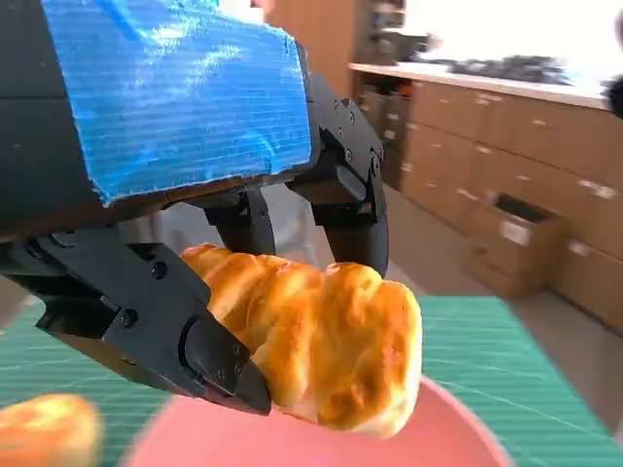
Question: Which sits further from the lens, the point at x=29, y=338 or the point at x=396, y=118?
Answer: the point at x=396, y=118

Question: The point at x=435, y=89 is how far from the camera, in metres?
Answer: roughly 2.44 m

Question: When you look at this photo, can you tell me which of the two, the point at x=460, y=113 or the point at x=550, y=382, is positioned farther away from the camera that took it?
Answer: the point at x=460, y=113

Question: If I drew a straight line from the point at x=460, y=113 to the point at x=435, y=89, how long would it be, in metres?
Answer: roughly 0.30 m

Question: Which is further into the scene, the point at x=384, y=42 or the point at x=527, y=217?
Answer: the point at x=384, y=42

